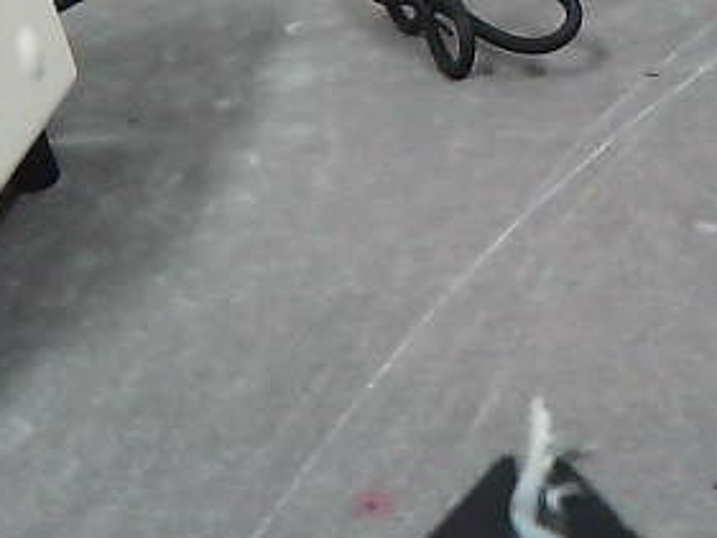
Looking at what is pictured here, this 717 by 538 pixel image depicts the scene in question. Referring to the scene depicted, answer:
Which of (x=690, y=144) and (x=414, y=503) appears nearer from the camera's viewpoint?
(x=414, y=503)

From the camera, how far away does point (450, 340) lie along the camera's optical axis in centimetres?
34.5

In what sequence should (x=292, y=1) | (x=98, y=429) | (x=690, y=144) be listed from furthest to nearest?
(x=292, y=1) > (x=690, y=144) > (x=98, y=429)

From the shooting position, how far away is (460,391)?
1.067ft

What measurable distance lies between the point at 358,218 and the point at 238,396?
3.80 inches

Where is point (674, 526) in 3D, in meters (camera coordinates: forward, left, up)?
(0.269, -0.075, -0.062)

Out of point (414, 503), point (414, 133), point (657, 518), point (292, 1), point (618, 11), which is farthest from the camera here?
point (292, 1)

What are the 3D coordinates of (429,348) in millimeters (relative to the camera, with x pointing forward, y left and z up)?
(343, -21, -24)

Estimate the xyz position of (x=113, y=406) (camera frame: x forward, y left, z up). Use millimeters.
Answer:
(348, 69, -40)

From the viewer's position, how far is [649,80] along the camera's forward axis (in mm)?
467

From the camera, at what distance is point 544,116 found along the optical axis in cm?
45.6

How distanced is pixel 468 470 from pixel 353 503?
3.0cm

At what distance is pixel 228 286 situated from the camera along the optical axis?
390mm

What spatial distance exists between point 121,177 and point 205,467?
182mm

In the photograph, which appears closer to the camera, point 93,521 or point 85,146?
point 93,521

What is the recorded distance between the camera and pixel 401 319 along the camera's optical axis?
1.175 ft

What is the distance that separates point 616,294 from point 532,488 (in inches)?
9.54

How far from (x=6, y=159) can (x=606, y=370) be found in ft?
0.73

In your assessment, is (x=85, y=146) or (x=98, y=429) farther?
(x=85, y=146)

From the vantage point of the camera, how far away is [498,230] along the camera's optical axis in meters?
0.39

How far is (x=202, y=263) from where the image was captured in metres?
0.41

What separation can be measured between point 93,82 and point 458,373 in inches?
11.29

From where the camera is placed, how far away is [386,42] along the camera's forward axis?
1.773 feet
